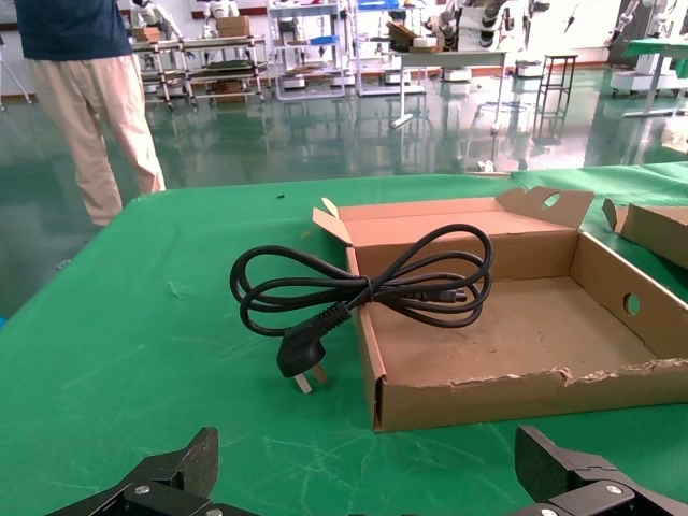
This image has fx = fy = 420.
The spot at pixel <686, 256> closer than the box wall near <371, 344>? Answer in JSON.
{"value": false}
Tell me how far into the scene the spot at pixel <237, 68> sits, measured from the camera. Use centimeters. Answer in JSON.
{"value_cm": 471.3}
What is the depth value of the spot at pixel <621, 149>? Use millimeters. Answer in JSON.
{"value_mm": 2963}
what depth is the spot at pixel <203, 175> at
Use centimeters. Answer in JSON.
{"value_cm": 285.1}
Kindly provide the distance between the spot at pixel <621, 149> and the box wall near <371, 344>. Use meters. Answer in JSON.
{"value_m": 3.419}
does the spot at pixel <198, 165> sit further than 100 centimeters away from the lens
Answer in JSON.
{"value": true}
